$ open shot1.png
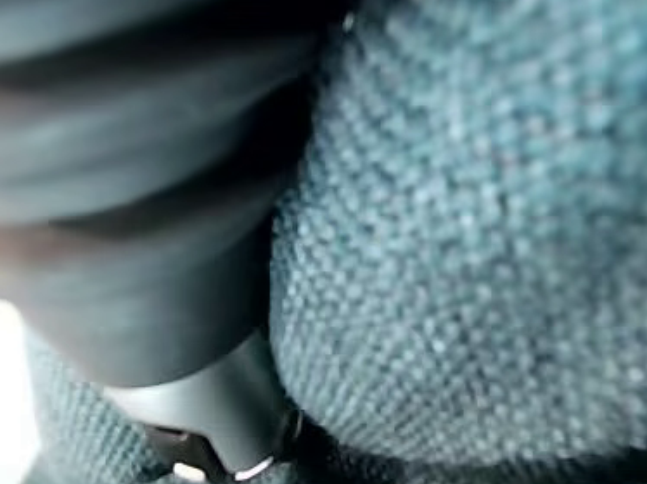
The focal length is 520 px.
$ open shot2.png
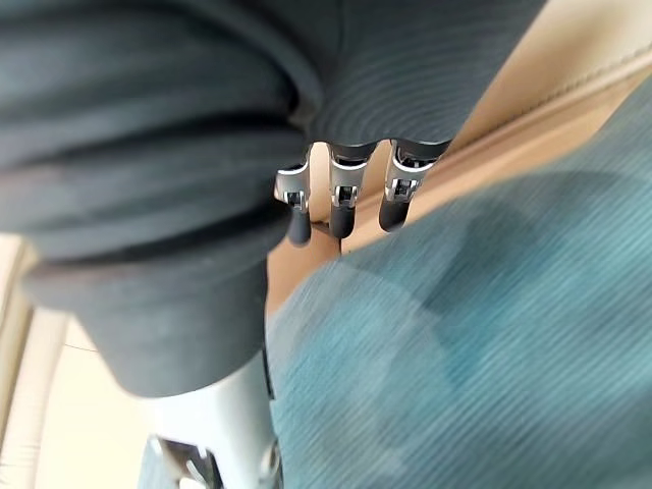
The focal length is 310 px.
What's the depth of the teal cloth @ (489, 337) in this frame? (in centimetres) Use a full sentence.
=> The range from the camera to the teal cloth @ (489, 337) is 12.2 centimetres.
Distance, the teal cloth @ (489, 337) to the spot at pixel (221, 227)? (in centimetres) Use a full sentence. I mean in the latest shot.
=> The vector from the teal cloth @ (489, 337) to the spot at pixel (221, 227) has a length of 11.5 centimetres.
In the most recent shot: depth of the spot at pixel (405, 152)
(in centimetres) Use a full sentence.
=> The spot at pixel (405, 152) has a depth from the camera of 11.8 centimetres.
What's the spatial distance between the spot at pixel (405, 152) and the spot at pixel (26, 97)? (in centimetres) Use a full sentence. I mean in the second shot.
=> A straight line from the spot at pixel (405, 152) to the spot at pixel (26, 97) would be 10.8 centimetres long.
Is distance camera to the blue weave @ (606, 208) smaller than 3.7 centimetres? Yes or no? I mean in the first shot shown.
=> No.
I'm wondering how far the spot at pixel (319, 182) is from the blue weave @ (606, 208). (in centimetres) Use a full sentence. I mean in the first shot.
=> Measured point to point, the blue weave @ (606, 208) and the spot at pixel (319, 182) are 3.2 centimetres apart.
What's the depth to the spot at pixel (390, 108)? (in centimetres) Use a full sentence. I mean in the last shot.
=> In camera coordinates, the spot at pixel (390, 108) has a depth of 7.2 centimetres.
